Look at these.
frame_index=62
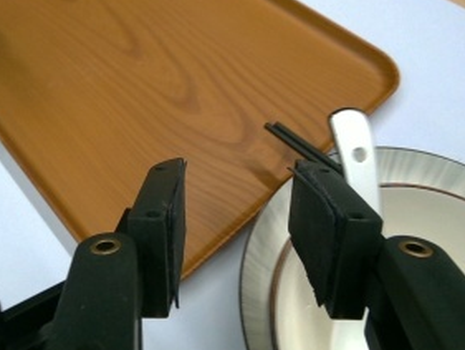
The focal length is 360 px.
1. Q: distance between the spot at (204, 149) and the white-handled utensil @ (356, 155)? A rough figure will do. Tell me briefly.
Estimated: 12 cm.
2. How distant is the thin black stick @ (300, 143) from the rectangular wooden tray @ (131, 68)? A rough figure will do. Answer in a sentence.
My estimate is 15 cm.
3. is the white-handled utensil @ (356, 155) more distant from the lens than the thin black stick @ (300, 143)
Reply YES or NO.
NO
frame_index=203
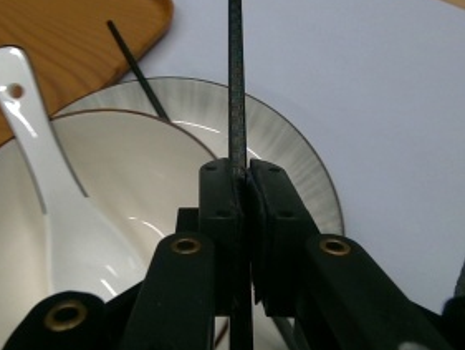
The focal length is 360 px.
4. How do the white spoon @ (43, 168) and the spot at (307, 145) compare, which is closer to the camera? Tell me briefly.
The white spoon @ (43, 168), I think.
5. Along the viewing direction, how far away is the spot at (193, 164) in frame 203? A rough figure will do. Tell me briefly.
Maybe 16 cm.
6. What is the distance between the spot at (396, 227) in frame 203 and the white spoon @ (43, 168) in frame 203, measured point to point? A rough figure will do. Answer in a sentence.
They're about 19 cm apart.
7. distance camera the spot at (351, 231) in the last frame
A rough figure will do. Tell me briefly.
Depth: 21 cm.
